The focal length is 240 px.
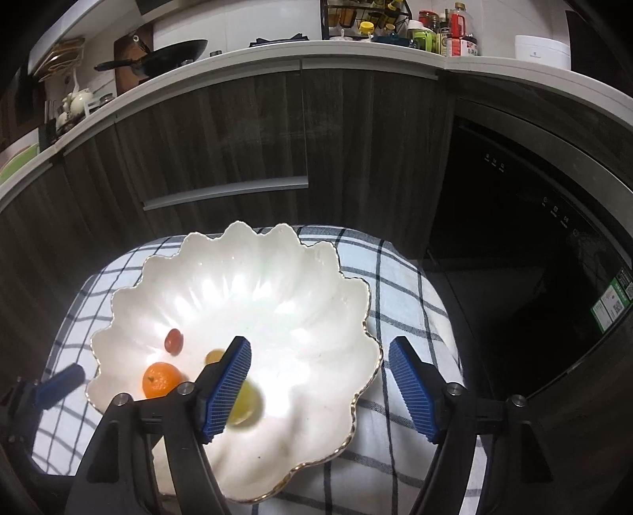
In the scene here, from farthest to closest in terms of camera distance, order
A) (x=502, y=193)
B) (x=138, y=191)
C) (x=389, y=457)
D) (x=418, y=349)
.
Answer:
(x=138, y=191), (x=502, y=193), (x=418, y=349), (x=389, y=457)

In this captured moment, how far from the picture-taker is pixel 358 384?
15.4 cm

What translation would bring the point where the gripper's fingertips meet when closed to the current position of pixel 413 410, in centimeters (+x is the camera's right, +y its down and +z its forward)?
(3.6, 1.8, -4.9)

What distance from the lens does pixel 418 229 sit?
2.618 ft

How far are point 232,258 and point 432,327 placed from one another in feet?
0.794

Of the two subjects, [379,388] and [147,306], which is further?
[147,306]

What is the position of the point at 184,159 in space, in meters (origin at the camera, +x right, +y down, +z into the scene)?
(-0.396, -0.334, 0.582)

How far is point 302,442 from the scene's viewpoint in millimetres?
147

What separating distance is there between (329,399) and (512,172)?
0.488 meters

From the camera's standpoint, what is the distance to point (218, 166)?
61.4cm

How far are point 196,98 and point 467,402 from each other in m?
0.742

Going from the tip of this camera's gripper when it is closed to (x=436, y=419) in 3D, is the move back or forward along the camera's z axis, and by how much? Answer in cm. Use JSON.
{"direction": "back", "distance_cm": 6.6}

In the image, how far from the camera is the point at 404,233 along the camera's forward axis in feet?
2.671

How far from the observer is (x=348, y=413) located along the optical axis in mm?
136

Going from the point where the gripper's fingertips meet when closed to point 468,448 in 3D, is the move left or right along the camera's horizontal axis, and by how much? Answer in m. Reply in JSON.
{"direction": "right", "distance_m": 0.041}

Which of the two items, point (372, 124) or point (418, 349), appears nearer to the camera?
point (418, 349)

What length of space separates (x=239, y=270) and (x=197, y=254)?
0.058 meters

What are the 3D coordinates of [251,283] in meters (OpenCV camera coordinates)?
(-0.080, 0.013, 0.282)

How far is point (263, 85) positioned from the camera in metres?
0.462

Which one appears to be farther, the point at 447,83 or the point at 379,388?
the point at 447,83

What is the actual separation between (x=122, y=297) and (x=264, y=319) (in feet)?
0.578

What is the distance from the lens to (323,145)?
594 mm

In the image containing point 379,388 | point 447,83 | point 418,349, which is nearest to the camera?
point 379,388

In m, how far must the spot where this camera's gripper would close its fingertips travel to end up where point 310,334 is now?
0.108

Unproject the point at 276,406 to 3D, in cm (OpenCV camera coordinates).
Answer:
(-3.7, 11.6, 18.9)

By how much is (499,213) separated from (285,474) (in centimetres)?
55.0

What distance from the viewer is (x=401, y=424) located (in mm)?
170
